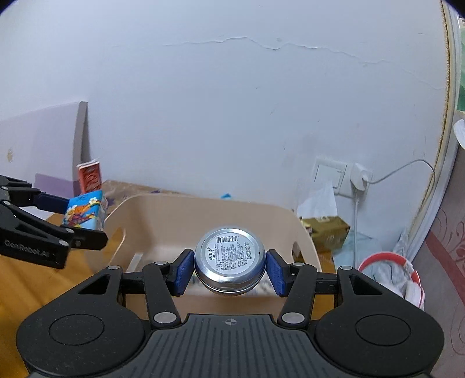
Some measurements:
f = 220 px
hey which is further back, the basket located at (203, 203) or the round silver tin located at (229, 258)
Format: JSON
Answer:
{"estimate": "basket"}
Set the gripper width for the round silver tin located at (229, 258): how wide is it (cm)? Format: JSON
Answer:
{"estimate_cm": 4.3}
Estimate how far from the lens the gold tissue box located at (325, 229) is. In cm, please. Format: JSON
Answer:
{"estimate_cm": 41.9}
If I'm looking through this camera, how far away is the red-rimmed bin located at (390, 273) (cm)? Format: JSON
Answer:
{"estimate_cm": 42.8}
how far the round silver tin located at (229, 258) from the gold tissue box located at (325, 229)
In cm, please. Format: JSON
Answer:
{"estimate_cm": 35.5}
